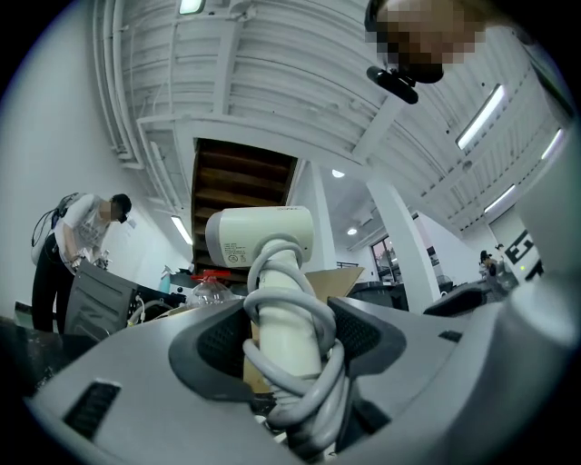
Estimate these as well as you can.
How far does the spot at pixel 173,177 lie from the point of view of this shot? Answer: 167.3 centimeters
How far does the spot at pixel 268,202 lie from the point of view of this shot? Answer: 185.5 centimeters
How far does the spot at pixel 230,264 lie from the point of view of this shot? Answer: 14.3 centimeters
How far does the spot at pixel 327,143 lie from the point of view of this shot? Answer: 136.4 centimeters
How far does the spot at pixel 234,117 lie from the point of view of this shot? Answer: 110.0 centimeters
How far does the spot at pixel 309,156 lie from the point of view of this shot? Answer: 142.7 centimeters
